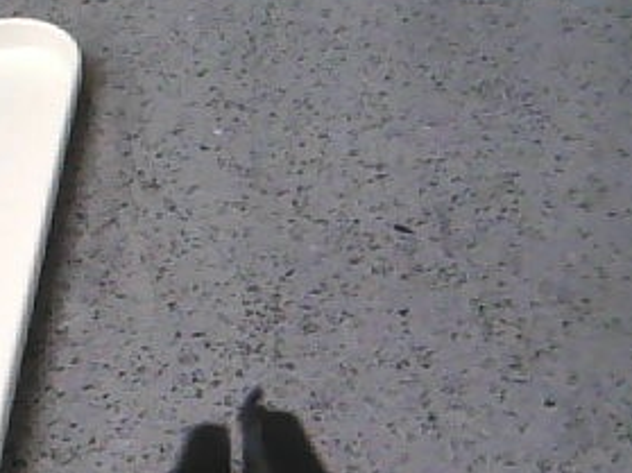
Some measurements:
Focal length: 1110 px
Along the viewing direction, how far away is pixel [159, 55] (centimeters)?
~42.0 cm
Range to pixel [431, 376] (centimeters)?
~30.5 cm
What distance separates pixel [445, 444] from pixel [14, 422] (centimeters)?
~11.7 cm
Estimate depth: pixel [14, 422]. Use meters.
~0.306 m
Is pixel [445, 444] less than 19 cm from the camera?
No
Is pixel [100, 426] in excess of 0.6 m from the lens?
No
